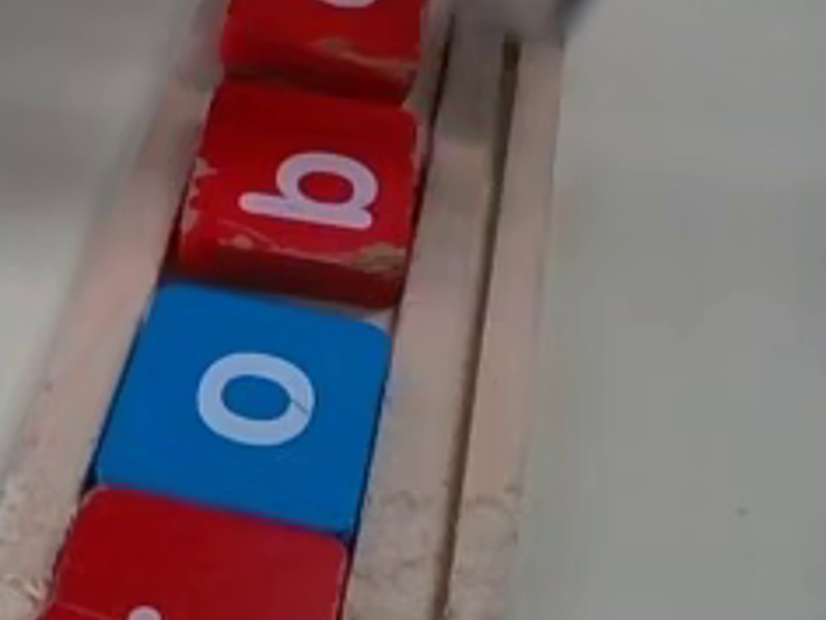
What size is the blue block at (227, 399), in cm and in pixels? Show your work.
True size ~ 2.9 cm
Endpoints: (124, 377), (377, 433)
Apparent size = sqrt((377 - 124)**2 + (433 - 377)**2) = 259 px
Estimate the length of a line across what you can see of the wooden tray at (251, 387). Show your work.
True size ~ 5.7 cm
Endpoints: (54, 343), (522, 449)
Apparent size = sqrt((522 - 54)**2 + (449 - 343)**2) = 480 px
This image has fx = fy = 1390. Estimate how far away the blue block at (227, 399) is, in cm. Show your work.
Distance = focal length * true size / apparent size = 1390 * 2.9 / 259 = 15.6 cm
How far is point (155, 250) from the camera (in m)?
0.18
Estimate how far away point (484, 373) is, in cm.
16.9
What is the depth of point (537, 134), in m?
0.20
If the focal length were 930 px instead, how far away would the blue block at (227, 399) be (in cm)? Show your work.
Distance = focal length * true size / apparent size = 930 * 2.9 / 259 = 10.4 cm
